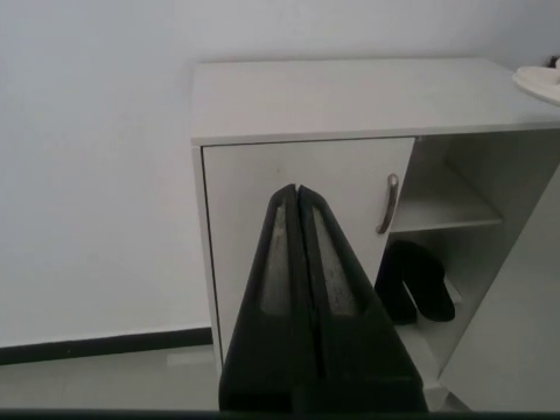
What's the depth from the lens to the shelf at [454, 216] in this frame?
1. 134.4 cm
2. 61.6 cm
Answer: 2
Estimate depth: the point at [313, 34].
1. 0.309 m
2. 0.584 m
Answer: 2
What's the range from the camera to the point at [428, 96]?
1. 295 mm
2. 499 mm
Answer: 2
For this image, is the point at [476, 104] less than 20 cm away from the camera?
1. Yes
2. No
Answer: 2
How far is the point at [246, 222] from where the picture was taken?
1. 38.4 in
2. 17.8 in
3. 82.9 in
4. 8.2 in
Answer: 2
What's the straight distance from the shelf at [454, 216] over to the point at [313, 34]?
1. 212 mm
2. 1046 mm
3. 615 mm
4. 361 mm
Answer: 4
